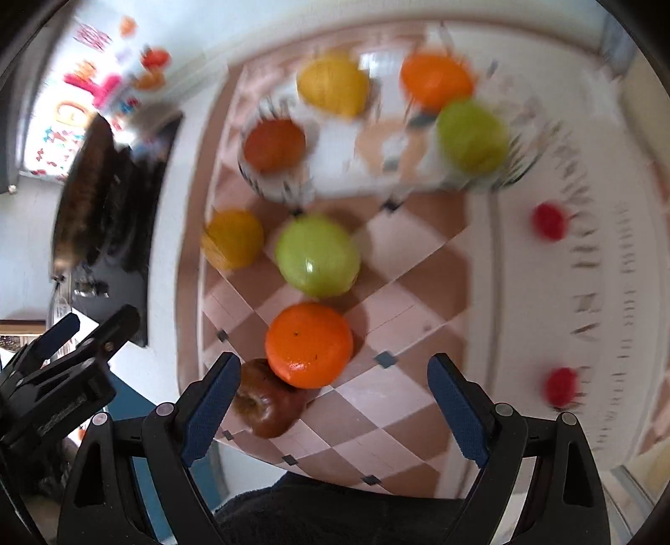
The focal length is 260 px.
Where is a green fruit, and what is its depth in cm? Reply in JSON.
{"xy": [317, 258], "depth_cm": 16.5}
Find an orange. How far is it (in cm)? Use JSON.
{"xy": [308, 341], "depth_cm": 16.3}
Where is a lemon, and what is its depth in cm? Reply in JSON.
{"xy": [231, 241], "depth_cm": 19.4}
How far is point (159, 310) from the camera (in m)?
0.30
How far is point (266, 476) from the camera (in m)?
1.11
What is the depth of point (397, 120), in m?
0.19
